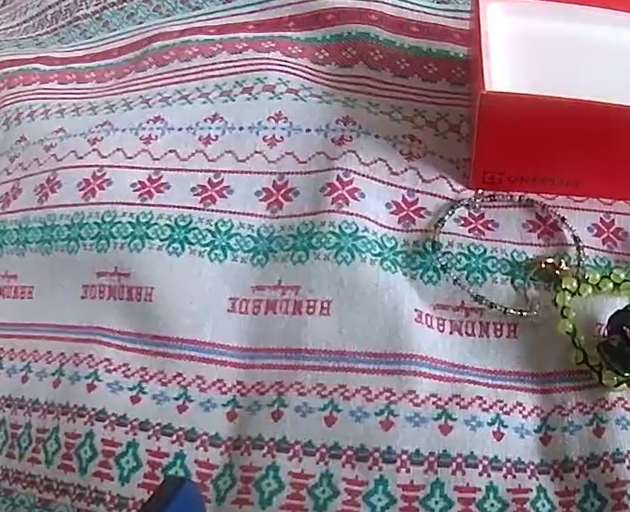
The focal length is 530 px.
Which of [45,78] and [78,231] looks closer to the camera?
[78,231]

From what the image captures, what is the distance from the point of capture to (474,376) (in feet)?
0.58

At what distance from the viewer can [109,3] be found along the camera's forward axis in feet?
1.12

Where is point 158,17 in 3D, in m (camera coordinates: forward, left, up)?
(0.322, 0.111, 0.160)

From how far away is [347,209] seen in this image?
0.21 meters

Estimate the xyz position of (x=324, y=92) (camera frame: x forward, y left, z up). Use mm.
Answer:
(253, -2, 80)

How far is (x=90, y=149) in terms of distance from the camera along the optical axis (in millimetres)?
242

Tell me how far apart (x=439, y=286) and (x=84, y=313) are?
148 millimetres

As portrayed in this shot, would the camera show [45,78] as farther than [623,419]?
Yes

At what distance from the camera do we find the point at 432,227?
212 millimetres

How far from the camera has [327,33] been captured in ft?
0.91

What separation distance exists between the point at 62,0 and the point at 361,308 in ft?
1.21

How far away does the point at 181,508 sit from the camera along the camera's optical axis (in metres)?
0.10

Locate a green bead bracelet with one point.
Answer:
(580, 354)

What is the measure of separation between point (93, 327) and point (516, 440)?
6.73 inches

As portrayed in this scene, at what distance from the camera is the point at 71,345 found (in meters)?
0.20

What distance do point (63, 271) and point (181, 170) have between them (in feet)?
0.23

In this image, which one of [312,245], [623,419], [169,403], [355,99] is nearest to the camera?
[623,419]
